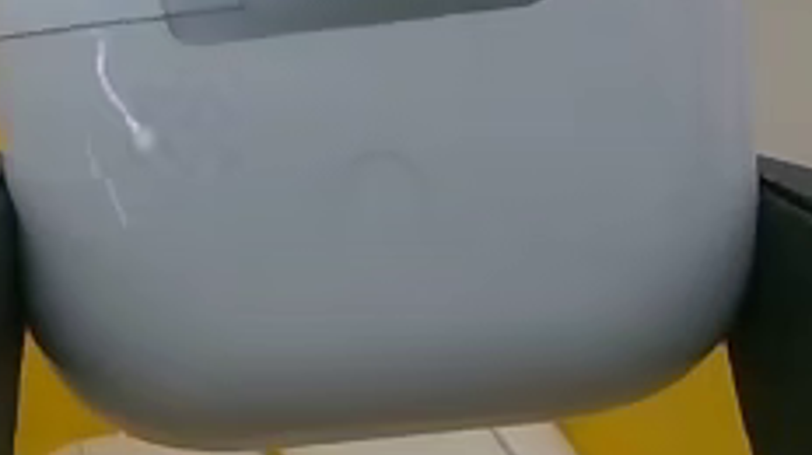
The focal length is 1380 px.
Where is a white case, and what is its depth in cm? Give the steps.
Position in the image: (372, 113)
Opposite edges: (5, 161), (742, 71)
Size in pixels = sqrt((742 - 5)^2 + (161 - 71)^2) = 742 px
True size ≈ 4.8 cm
Distance from the camera = focal length * true size / size in pixels = 1380 * 4.8 / 742 = 8.9 cm
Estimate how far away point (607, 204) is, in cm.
8.8
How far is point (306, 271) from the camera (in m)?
0.09
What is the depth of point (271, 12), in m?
0.09
